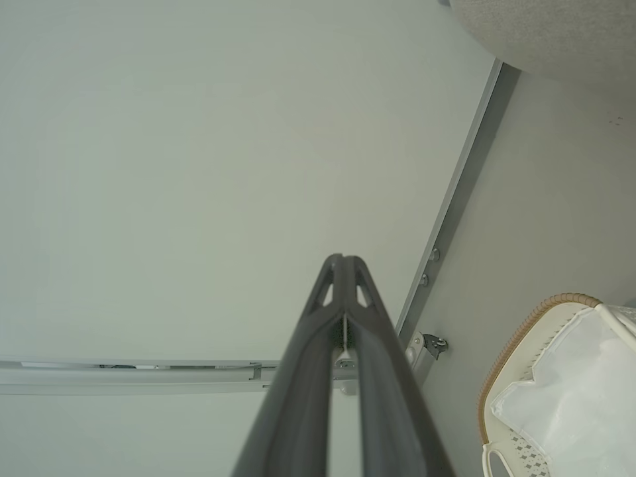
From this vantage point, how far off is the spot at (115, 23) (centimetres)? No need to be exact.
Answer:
Approximately 54 centimetres.
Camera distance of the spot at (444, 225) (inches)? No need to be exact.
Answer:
Approximately 34 inches.
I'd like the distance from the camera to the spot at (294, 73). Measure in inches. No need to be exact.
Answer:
Approximately 23 inches.
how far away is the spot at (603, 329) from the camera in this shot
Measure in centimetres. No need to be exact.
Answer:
Approximately 37 centimetres.
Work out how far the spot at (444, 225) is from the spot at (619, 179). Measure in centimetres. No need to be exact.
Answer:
Approximately 44 centimetres.
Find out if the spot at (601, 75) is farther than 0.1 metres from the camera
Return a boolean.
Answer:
True
